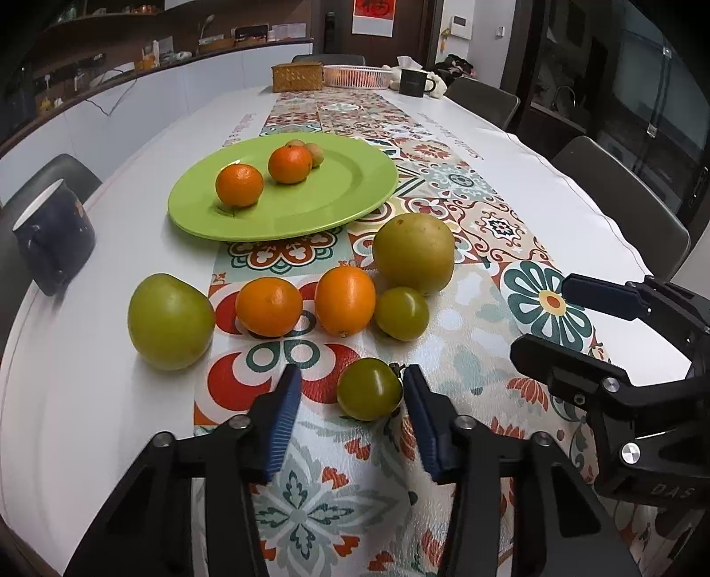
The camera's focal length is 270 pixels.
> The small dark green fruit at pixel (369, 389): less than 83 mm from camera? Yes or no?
No.
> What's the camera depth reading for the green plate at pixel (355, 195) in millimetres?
209
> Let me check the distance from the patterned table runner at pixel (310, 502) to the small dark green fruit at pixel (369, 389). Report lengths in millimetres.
58
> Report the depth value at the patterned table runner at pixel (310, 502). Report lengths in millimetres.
94
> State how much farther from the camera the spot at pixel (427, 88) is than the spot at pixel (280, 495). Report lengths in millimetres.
586
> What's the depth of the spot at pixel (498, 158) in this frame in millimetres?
361
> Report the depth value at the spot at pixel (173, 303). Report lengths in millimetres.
103
